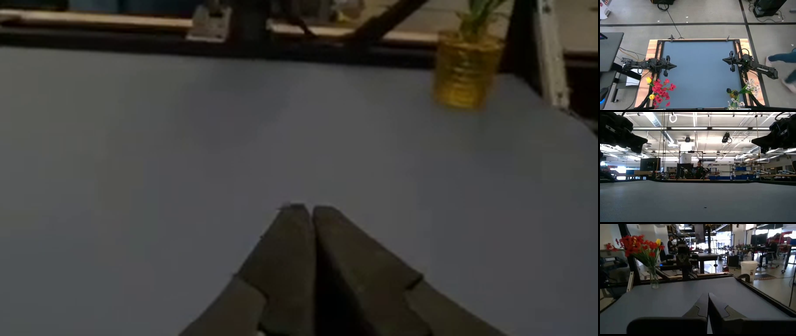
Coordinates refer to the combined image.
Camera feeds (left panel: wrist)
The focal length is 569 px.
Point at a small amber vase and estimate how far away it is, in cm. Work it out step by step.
Position in the image: (469, 72)
Endpoints: (437, 68), (498, 71)
Apparent size = sqrt((498 - 437)^2 + (71 - 68)^2) = 61 px
Real size: about 6.7 cm
Distance = focal length * real size / apparent size = 569 * 6.7 / 61 = 62.5 cm
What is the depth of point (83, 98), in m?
0.60
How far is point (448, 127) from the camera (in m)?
0.59
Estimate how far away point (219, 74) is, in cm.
69.4
